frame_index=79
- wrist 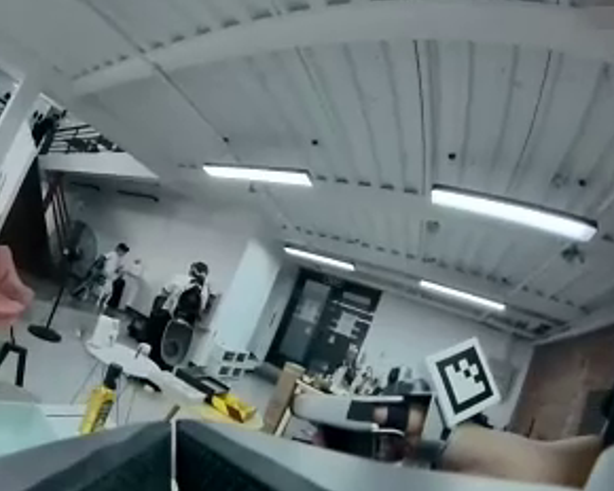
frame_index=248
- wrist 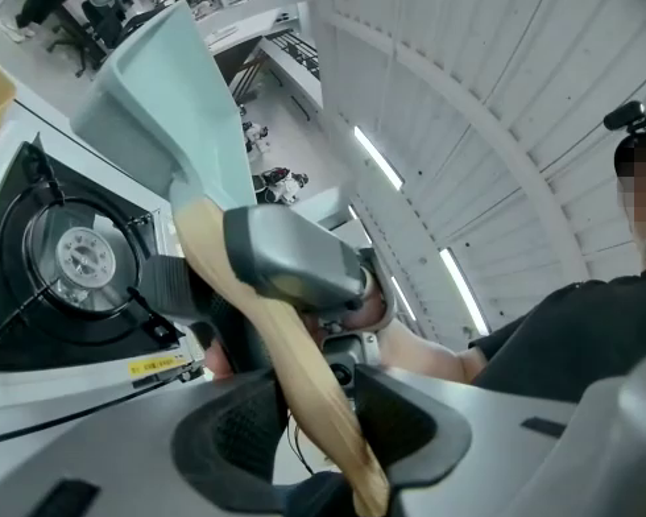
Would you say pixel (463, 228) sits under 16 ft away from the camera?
yes
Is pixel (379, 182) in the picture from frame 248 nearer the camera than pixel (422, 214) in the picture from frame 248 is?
no
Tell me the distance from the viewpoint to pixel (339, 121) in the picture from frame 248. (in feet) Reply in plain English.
Depth: 12.2 ft.
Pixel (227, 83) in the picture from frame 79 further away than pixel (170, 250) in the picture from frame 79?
no
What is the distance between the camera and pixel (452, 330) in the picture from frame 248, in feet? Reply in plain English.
I'd say 11.3 ft.
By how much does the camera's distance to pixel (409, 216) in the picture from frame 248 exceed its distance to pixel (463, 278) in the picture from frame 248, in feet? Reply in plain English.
Approximately 4.2 ft.
